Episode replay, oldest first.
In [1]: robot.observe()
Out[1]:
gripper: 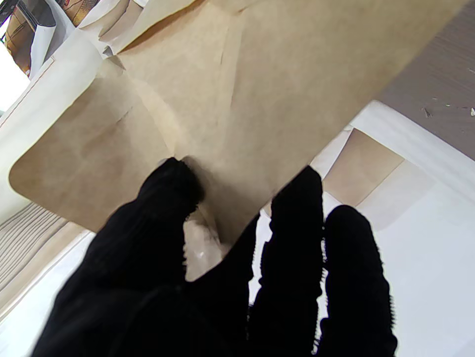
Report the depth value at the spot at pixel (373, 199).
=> 428 millimetres
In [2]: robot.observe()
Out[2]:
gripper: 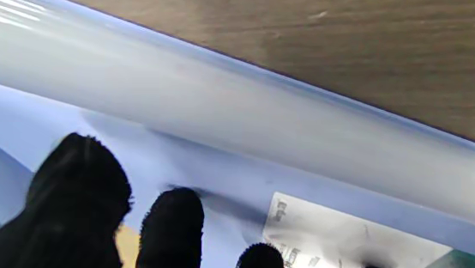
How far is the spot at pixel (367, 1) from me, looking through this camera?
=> 116 millimetres
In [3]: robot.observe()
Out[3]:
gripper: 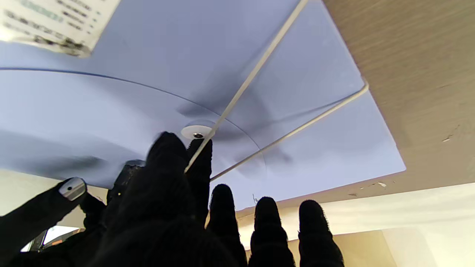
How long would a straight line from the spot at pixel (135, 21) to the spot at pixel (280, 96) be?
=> 76 millimetres
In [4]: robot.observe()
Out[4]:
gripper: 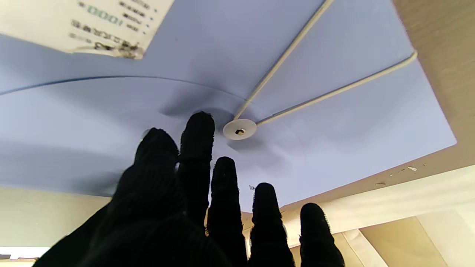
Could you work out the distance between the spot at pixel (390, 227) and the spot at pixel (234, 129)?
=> 386 millimetres
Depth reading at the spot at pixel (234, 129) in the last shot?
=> 138 millimetres
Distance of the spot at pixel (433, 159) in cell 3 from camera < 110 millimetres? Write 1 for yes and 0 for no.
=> 0
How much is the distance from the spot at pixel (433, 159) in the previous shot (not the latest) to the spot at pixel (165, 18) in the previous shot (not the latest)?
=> 308 millimetres
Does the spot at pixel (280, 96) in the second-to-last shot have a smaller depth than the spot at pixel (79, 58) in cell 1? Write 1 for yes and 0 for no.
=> 1
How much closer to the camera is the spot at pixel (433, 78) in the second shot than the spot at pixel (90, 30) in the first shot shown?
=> 866 millimetres
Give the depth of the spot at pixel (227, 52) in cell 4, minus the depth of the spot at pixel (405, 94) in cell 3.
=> -42 millimetres
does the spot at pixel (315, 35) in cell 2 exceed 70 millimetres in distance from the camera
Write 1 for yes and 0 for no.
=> 1
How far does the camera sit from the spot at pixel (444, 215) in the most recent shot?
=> 312 millimetres
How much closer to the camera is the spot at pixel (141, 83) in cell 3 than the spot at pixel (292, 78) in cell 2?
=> 34 millimetres
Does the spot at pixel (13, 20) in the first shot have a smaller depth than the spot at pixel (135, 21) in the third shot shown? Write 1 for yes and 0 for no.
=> 0
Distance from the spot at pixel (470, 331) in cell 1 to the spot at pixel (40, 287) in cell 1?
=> 785 millimetres
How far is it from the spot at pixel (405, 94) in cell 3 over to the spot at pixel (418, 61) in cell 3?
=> 30 millimetres
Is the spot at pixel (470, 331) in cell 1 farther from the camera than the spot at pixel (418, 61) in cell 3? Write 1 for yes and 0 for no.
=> 1
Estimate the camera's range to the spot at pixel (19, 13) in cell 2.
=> 156 millimetres
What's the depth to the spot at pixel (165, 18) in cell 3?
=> 77 millimetres
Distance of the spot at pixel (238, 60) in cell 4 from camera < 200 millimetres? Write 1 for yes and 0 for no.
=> 1
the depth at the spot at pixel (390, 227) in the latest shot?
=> 350 millimetres
